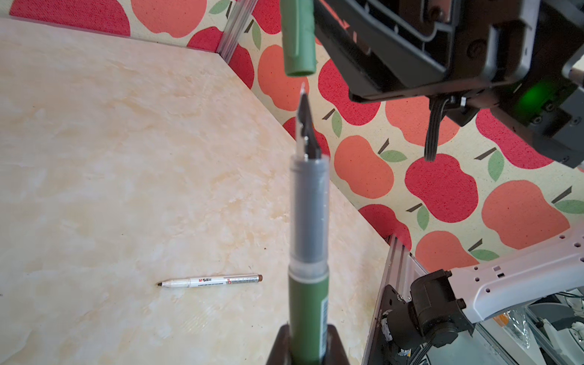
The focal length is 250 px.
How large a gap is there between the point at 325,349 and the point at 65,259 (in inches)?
11.52

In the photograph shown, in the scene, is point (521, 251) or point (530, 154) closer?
point (521, 251)

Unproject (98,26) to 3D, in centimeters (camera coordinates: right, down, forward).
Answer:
(-37.6, -28.4, 52.5)

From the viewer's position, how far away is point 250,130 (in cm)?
60.3

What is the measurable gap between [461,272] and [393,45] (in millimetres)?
390

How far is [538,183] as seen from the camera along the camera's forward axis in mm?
535

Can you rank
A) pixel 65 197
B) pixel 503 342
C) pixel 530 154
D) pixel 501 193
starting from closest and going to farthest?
pixel 65 197 → pixel 530 154 → pixel 501 193 → pixel 503 342

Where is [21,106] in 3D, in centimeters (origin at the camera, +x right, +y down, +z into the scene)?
(-32.4, -8.5, 32.6)

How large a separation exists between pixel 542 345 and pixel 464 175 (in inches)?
34.13

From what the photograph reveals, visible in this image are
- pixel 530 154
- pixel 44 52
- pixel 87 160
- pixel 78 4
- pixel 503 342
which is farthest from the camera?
pixel 503 342

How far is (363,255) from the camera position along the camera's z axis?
1.841 feet

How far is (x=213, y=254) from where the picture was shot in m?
0.35

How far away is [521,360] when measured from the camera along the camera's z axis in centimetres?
66.8

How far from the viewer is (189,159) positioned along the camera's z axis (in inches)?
16.96

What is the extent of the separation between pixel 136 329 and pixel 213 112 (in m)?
0.41

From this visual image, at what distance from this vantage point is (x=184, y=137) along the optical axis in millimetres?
456

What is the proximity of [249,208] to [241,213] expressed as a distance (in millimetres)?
20

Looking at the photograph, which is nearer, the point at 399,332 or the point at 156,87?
the point at 399,332

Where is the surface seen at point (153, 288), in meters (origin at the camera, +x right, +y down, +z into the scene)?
(-0.151, 0.109, 0.282)

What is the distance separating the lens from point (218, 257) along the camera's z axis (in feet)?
1.15

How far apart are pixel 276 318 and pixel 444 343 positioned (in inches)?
10.49

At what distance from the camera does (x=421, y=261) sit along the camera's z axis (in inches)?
27.75

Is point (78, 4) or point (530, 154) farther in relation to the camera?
point (530, 154)
